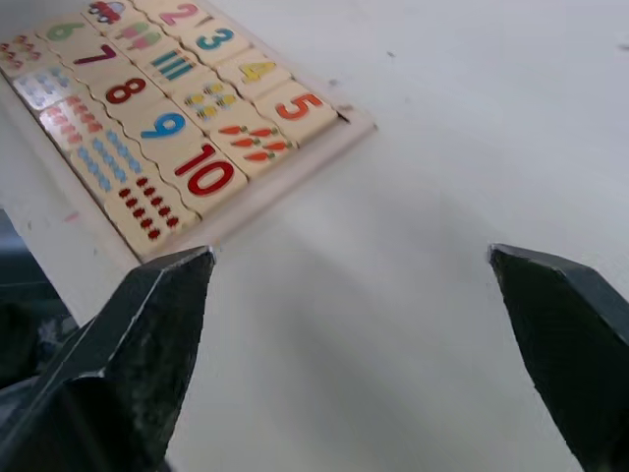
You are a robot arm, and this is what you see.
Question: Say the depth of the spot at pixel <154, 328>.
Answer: Looks like 0.065 m.

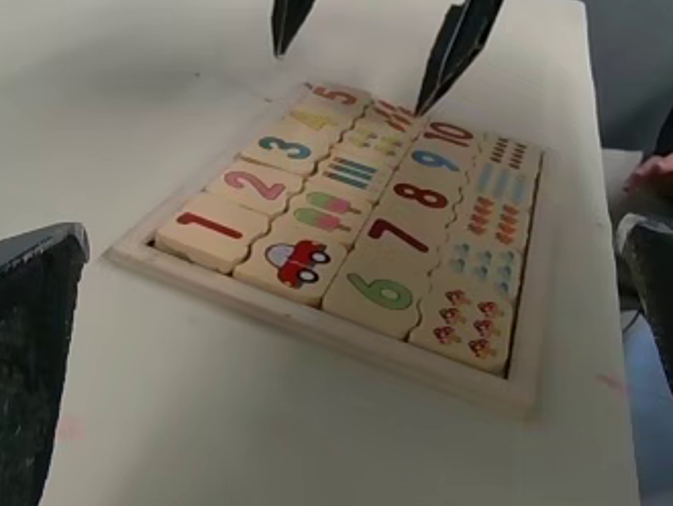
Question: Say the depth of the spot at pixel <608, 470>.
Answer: Looks like 0.218 m.

